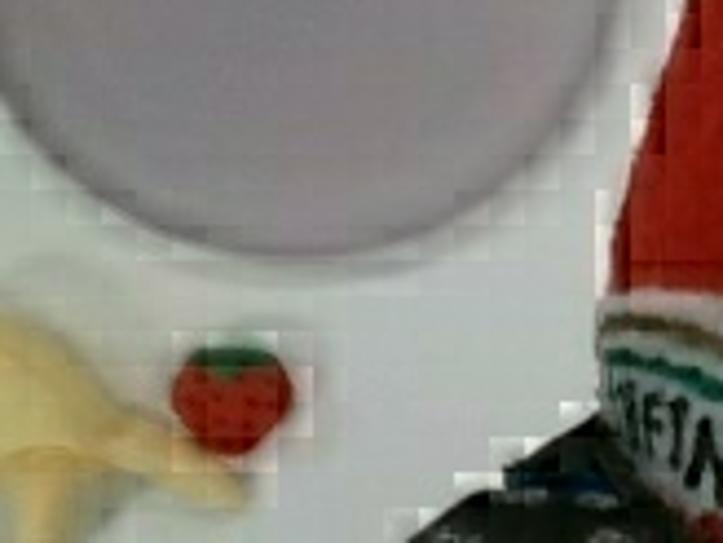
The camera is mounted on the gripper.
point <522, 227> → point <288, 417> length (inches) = 4.3
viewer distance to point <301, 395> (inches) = 20.0
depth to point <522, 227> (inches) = 19.3
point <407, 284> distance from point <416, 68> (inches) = 3.1
